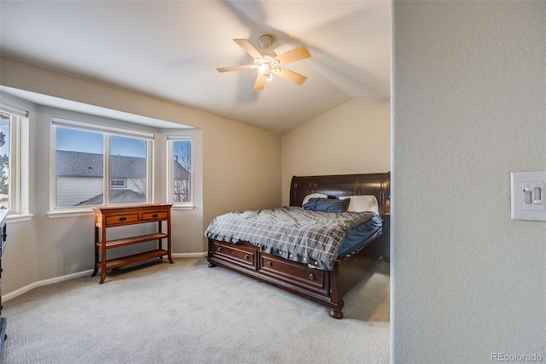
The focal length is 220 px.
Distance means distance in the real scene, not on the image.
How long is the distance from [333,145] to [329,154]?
0.19 metres

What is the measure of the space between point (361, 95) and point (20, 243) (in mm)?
5396

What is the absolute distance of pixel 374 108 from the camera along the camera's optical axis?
4.32 metres

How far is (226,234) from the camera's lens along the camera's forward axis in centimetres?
313

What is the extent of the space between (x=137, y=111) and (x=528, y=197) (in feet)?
12.7

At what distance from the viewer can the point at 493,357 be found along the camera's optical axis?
0.66 metres

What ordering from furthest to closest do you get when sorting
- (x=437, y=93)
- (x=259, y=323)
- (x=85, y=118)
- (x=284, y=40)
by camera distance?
1. (x=85, y=118)
2. (x=284, y=40)
3. (x=259, y=323)
4. (x=437, y=93)

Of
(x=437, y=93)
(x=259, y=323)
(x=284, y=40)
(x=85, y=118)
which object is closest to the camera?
(x=437, y=93)

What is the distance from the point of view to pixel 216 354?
5.59 feet

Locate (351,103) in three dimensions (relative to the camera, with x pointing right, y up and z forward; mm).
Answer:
(1598, 1598, 4598)

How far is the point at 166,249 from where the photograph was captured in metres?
3.94

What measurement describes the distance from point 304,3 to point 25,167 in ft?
12.0

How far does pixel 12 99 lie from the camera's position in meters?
2.54

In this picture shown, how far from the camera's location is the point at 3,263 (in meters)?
2.47

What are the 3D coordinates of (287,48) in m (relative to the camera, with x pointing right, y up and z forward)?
(0.17, 1.54, 2.59)

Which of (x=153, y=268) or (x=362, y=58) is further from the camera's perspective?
(x=153, y=268)

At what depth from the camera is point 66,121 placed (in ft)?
10.1

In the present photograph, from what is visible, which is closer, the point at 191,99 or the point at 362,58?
the point at 362,58

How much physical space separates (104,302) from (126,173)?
2054mm

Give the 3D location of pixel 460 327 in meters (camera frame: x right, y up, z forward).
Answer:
(0.58, -0.45, 0.70)

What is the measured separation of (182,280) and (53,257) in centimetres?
170

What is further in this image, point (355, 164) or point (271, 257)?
point (355, 164)

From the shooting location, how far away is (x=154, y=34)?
87.8 inches
